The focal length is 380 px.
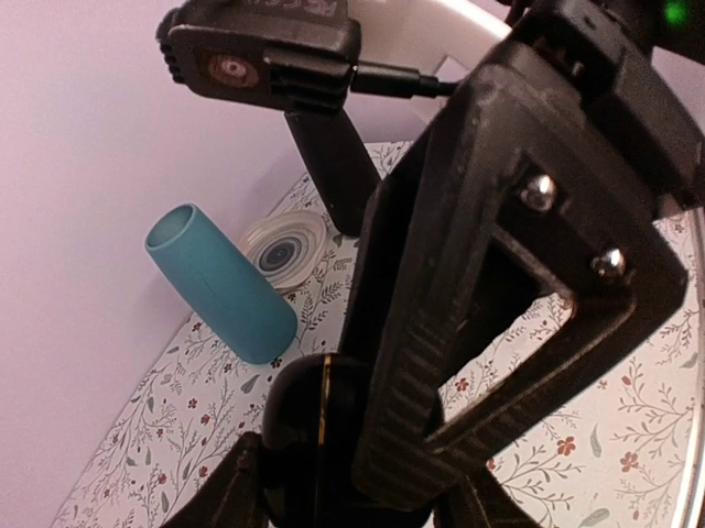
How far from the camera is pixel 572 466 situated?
0.827 feet

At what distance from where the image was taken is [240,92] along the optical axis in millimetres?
101

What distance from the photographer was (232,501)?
0.205 ft

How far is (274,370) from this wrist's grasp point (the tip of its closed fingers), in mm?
388

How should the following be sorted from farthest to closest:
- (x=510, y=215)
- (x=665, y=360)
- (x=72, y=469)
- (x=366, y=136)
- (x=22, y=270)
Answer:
(x=366, y=136)
(x=72, y=469)
(x=22, y=270)
(x=665, y=360)
(x=510, y=215)

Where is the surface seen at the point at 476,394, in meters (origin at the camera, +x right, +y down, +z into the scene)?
(0.125, 0.133, 0.340)

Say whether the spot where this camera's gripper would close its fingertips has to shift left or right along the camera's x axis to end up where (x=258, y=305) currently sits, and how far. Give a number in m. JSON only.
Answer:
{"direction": "left", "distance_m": 0.105}

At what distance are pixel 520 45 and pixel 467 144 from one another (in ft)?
0.088

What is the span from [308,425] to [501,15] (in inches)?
24.64

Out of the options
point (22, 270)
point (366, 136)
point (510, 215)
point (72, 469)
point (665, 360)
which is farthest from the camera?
point (366, 136)

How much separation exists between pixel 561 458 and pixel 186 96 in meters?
0.699

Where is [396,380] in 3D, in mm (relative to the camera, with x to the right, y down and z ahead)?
(8, 21, 63)

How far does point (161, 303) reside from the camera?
0.565m

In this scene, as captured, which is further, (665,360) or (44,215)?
(44,215)

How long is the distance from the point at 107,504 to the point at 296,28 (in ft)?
2.030

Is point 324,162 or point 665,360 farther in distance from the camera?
point 324,162

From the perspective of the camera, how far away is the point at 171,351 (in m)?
0.561

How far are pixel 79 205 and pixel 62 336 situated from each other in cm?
19.3

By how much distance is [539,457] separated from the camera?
0.272 meters

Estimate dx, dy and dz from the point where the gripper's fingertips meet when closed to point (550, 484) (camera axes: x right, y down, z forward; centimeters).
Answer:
(17.2, 14.2, 15.7)

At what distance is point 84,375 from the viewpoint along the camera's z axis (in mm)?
461

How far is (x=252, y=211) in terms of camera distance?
0.697 m

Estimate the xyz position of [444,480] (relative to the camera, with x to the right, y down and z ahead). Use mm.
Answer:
(19, 45, 65)

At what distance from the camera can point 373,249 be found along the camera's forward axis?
0.355ft

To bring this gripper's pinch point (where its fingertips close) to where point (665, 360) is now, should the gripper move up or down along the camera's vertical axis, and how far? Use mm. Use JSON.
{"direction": "down", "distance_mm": 47}

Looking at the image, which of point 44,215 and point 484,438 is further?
point 44,215

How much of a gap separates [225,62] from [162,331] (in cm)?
58.4
